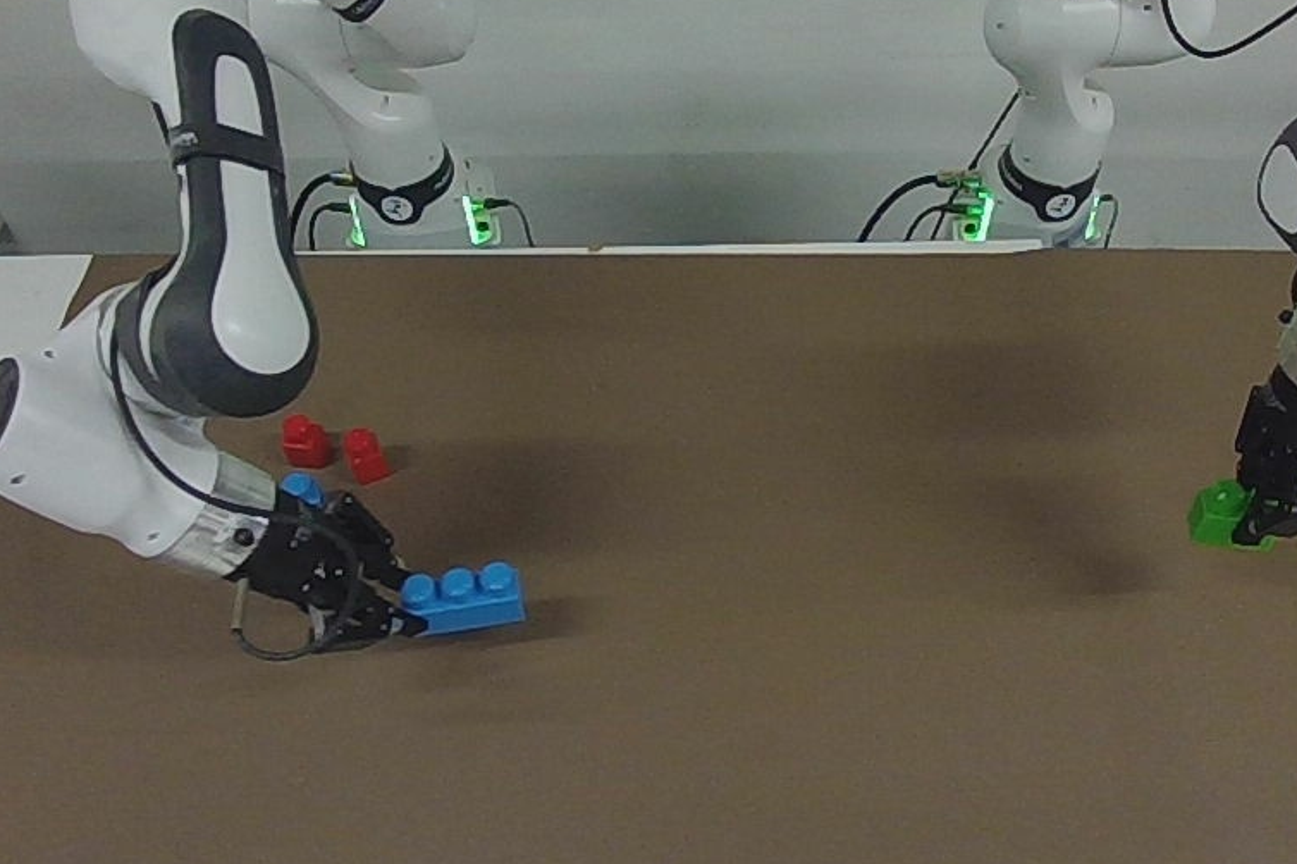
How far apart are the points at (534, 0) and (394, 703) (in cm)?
118.4
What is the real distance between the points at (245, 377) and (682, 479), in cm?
49.0
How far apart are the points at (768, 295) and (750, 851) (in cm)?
61.6
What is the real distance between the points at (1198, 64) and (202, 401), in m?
1.741
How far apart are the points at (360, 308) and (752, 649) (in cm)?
59.8
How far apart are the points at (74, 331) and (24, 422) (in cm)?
7.6
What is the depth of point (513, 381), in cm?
112.9
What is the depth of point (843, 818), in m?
0.867
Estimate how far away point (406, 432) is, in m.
1.084
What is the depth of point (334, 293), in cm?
119.4
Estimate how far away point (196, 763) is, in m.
0.882
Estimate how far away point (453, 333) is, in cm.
116.6
